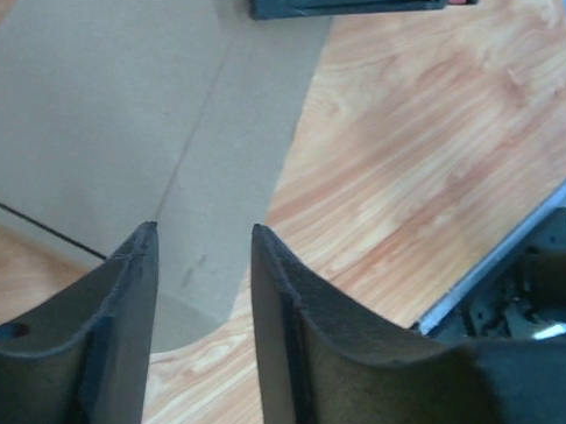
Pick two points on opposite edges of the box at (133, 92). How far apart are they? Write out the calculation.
True span ≈ 13.4 cm
Endpoints: (10, 11), (274, 185)
Span in pixels = √((274 - 10)² + (185 - 11)²) = 316 px
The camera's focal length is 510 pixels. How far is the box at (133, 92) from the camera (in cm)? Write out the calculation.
Depth = focal length · true span / span in pixels = 510 · 13.4 / 316 = 21.6 cm
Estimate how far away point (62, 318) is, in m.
0.079
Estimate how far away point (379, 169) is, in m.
0.366
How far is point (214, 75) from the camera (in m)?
0.230
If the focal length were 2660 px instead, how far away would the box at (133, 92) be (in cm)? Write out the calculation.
Depth = focal length · true span / span in pixels = 2660 · 13.4 / 316 = 112.8 cm
